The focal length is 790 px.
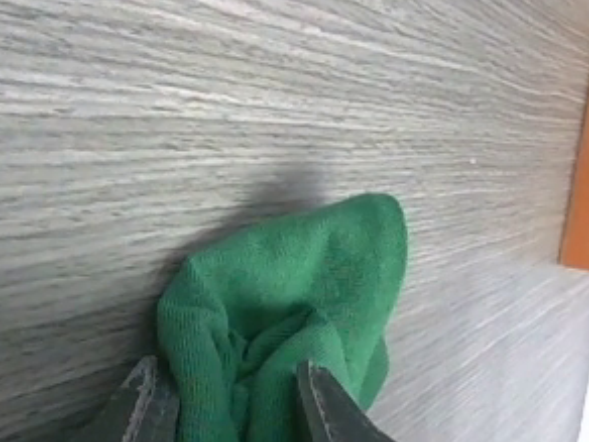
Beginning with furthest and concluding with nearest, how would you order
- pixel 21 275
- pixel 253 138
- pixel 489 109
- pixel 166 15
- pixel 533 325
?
1. pixel 533 325
2. pixel 489 109
3. pixel 253 138
4. pixel 166 15
5. pixel 21 275

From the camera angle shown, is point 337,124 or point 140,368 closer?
point 140,368

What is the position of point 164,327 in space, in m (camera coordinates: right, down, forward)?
(-0.024, 0.020, 0.146)

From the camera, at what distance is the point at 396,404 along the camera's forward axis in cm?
27.6

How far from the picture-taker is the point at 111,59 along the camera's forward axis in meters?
0.13

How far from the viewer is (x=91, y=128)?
0.427 ft

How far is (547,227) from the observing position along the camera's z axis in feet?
1.44

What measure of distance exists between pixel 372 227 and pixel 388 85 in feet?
0.20

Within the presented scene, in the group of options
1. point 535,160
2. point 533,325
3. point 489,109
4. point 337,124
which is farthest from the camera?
point 533,325

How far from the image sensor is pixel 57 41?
12.2cm

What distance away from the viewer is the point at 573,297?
551mm

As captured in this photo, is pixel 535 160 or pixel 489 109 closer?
pixel 489 109

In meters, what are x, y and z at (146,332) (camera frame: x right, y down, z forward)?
(-0.029, 0.021, 0.150)

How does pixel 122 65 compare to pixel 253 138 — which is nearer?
pixel 122 65

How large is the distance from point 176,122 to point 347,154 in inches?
2.93

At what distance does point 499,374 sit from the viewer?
0.40 meters

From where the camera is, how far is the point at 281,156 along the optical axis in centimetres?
18.4

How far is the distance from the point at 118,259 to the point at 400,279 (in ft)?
0.25

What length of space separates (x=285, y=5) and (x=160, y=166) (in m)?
0.05

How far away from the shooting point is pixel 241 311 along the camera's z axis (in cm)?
15.8

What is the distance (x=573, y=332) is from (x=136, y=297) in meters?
0.49

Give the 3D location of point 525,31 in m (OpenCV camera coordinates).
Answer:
(0.095, -0.078, 0.340)

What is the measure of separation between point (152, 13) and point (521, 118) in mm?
250
